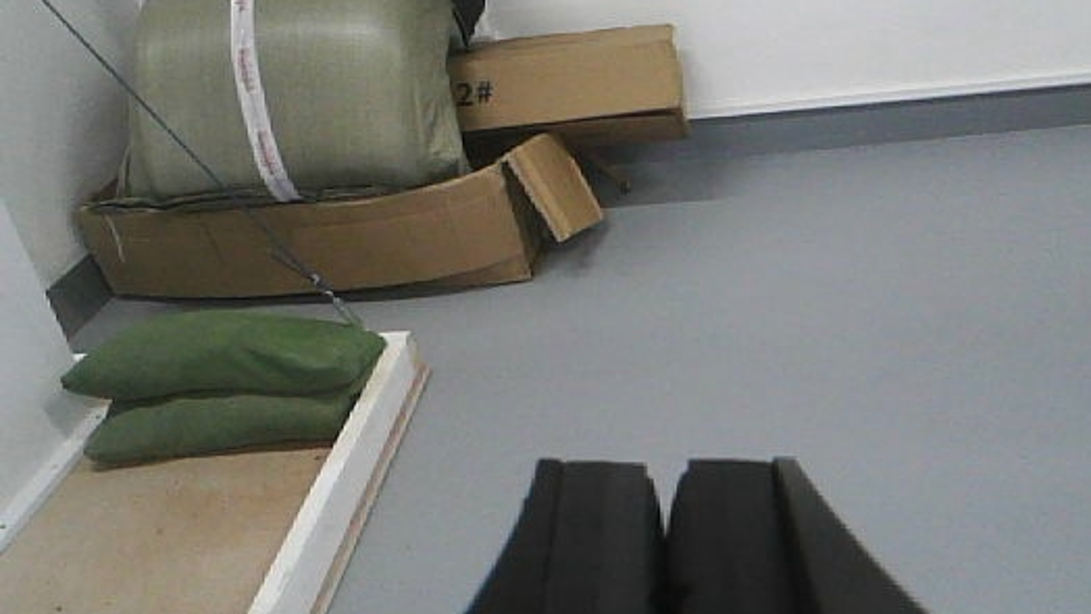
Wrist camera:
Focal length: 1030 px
Before I go further, how long is the green sack near (205,348), in m? Answer in a sentence. Answer: Lengthwise, the green sack near (205,348) comes in at around 0.46 metres.
Tell me the distance between the camera and the green sack near (205,348). Report lengths in m. Answer in a sentence. Answer: From the lens, the green sack near (205,348) is about 1.61 metres away.
